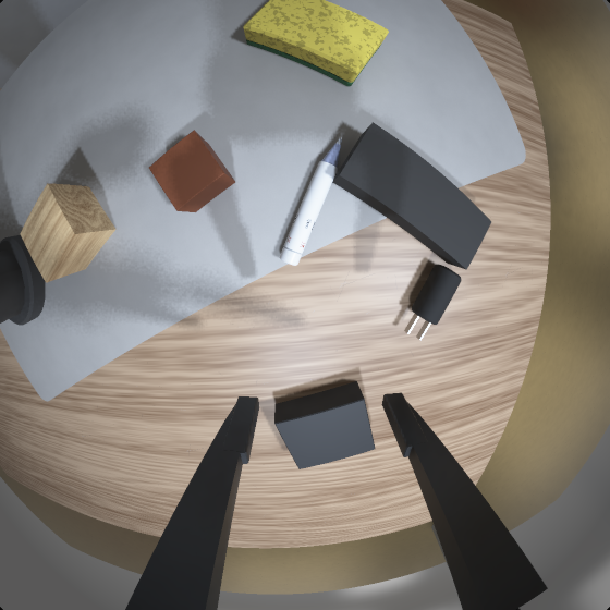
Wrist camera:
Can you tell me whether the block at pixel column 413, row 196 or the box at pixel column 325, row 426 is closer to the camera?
The block
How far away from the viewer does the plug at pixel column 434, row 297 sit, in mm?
174 millimetres
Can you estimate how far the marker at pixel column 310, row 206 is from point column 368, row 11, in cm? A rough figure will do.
19 centimetres
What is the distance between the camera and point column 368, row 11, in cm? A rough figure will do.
12 centimetres
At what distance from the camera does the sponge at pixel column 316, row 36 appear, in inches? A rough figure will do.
4 inches
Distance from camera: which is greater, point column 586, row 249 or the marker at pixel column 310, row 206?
Point column 586, row 249
